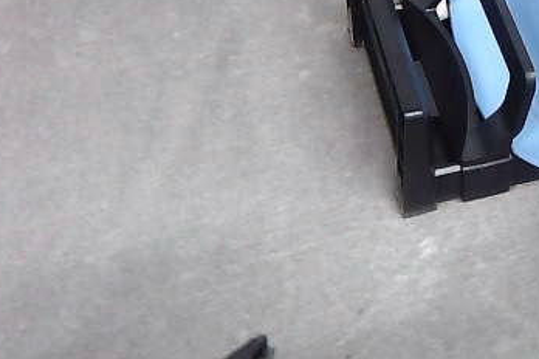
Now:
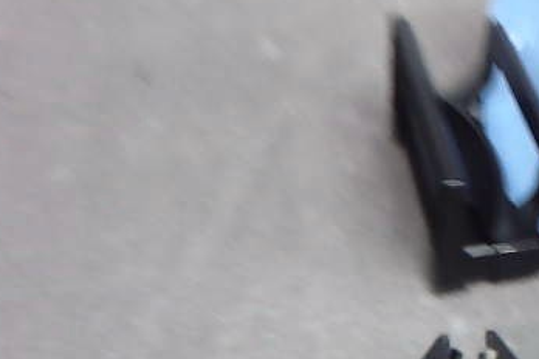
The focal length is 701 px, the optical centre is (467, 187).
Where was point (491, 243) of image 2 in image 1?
[461, 164]
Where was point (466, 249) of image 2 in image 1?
[434, 171]
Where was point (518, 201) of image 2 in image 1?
[488, 114]
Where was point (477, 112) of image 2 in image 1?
[445, 13]
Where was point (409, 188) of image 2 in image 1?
[372, 98]
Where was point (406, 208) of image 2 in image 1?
[369, 121]
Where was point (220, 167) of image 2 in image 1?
[166, 83]
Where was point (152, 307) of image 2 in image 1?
[107, 242]
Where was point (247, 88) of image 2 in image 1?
out of view
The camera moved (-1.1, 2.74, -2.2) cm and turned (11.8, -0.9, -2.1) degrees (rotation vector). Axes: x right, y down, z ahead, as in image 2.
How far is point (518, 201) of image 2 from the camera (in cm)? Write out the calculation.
Same point in image 1: (488, 114)
Lens distortion: small
Without the rotation = (488, 114) rotated by (-11.8, 0.9, 2.1) degrees = (499, 260)
Disparity in y = 260 - 201 = 59 px
Pixels from centre = 260 - 187 = 73 px
Depth = (focal length * move down - pixels from centre * move ahead) / disparity = (701 * 2.74 - 73 * (-2.2)) / 59 = (1920.74 - (-160.6)) / 59 = 2081.34 / 59 = 35.3 cm
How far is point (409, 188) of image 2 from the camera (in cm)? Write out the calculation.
Same point in image 1: (372, 98)
Lens distortion: small
Without the rotation = (372, 98) rotated by (-11.8, 0.9, 2.1) degrees = (384, 240)
Disparity in y = 240 - 188 = 52 px
Pixels from centre = 240 - 187 = 53 px
Depth = (focal length * move down - pixels from centre * move ahead) / disparity = (701 * 2.74 - 53 * (-2.2)) / 52 = (1920.74 - (-116.6)) / 52 = 2037.34 / 52 = 39.2 cm
